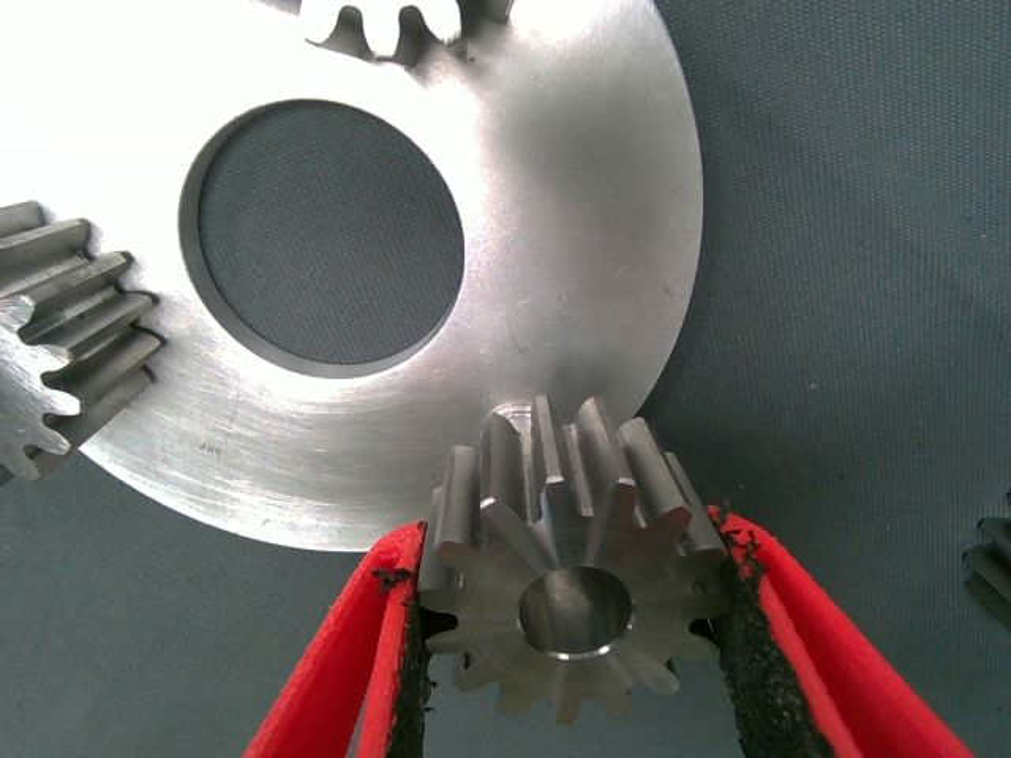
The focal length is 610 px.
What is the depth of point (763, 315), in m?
0.128
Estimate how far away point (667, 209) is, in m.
0.112
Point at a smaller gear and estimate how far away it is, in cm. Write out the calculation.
Location: (569, 575)
Edges: (554, 703), (603, 409)
Apparent size = sqrt((603 - 554)^2 + (703 - 409)^2) = 298 px
True size: about 4.2 cm
Depth = focal length * true size / apparent size = 610 * 4.2 / 298 = 8.6 cm
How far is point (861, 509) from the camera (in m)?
0.150
